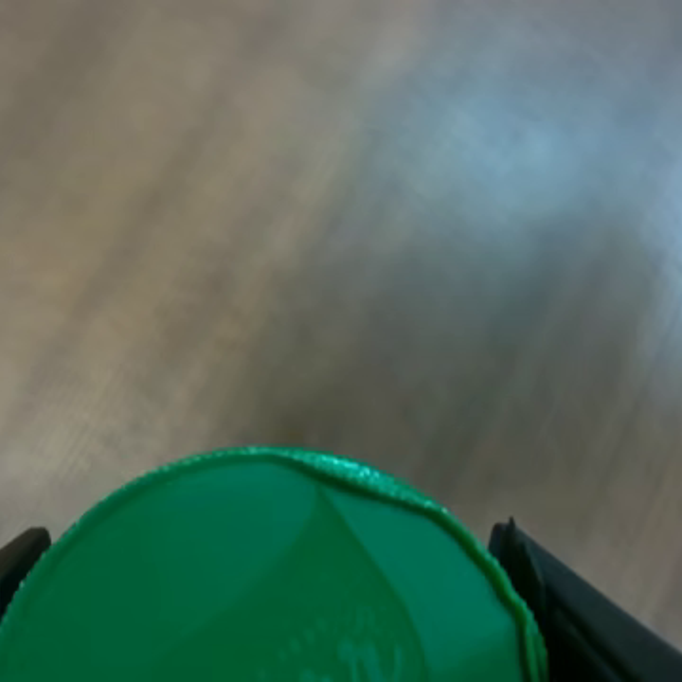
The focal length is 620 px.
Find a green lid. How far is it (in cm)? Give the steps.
Position in the image: (266, 565)
Edges: (36, 564), (497, 564)
Apparent span = 497 - 36 = 461 px
Actual span ≈ 5.4 cm
Distance from the camera = focal length × actual span / apparent span = 620 × 5.4 / 461 = 7.3 cm
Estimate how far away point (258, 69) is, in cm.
22.8
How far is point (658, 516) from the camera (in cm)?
20.0
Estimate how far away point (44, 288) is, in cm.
21.1
